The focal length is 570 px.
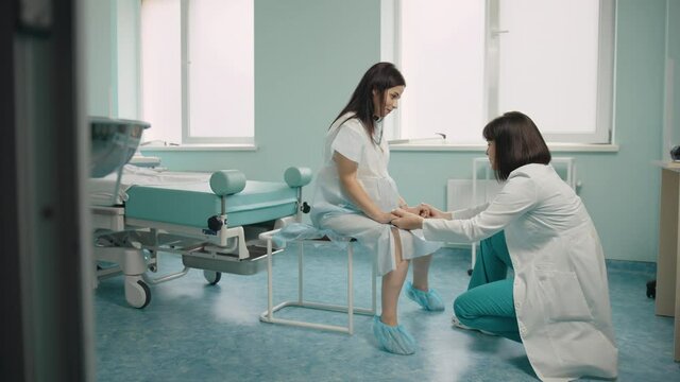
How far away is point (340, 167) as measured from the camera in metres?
2.21

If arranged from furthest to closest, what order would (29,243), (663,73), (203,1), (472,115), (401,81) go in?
1. (203,1)
2. (472,115)
3. (663,73)
4. (401,81)
5. (29,243)

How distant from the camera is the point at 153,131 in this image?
5.07m

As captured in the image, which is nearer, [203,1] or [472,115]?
[472,115]

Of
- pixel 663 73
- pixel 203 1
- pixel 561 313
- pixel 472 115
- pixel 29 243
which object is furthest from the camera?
pixel 203 1

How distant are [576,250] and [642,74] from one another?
75.1 inches

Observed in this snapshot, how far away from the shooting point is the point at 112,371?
189cm

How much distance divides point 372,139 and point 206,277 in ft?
4.47

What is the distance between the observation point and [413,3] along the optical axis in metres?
3.95

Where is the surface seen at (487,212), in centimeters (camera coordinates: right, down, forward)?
(48, 7, 187)

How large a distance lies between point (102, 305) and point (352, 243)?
4.26 feet

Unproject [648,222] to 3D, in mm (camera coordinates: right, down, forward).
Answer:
(1774, 180, 3291)

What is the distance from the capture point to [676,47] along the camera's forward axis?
117 inches

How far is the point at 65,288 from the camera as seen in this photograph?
49 cm

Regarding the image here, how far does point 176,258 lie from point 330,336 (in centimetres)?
196

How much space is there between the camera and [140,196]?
2.56 m

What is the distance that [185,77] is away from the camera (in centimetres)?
478

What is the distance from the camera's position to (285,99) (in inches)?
162

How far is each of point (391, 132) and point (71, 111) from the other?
3562mm

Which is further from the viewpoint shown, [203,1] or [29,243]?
[203,1]

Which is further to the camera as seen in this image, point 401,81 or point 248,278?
point 248,278

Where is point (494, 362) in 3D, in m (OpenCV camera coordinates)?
(0.53, 0.59, 1.96)

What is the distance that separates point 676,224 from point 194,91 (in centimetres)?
368
